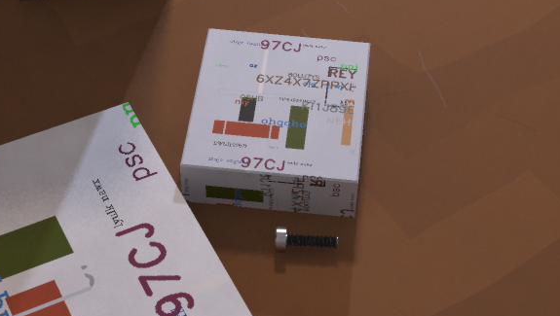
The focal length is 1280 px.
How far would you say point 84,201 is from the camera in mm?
545

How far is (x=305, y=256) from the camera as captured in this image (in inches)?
21.72

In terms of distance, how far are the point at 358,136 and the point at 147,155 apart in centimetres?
9.3

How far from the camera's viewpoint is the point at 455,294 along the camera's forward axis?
1.772 feet

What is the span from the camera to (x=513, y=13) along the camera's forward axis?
655 millimetres

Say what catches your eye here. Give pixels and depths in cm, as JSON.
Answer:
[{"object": "box", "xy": [277, 123], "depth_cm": 56.7}, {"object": "bolt", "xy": [301, 240], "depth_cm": 54.7}]

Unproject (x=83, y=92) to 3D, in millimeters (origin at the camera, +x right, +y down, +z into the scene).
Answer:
(-94, -31, 612)

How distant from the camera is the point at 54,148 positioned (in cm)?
56.4

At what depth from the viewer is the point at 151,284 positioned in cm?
51.8

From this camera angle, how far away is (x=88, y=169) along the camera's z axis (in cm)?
55.7

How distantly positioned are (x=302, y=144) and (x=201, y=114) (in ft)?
0.158

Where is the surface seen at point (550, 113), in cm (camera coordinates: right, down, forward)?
(13.0, -2.1, 60.9)

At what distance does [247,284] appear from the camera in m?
0.541

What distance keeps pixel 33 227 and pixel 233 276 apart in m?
0.086
